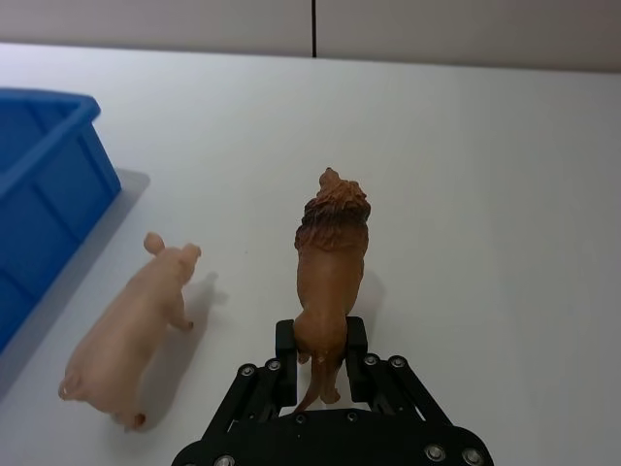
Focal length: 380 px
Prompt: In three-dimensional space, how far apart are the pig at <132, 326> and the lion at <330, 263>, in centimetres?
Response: Around 8.9cm.

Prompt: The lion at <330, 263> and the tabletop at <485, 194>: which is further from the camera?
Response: the tabletop

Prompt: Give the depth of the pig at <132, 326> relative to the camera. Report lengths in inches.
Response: 6.4in from the camera.

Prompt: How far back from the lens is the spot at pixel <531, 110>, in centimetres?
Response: It's about 36.2cm away.

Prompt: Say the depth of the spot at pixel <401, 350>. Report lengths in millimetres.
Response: 206mm or so.

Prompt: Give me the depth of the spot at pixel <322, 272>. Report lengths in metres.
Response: Depth: 0.161m.

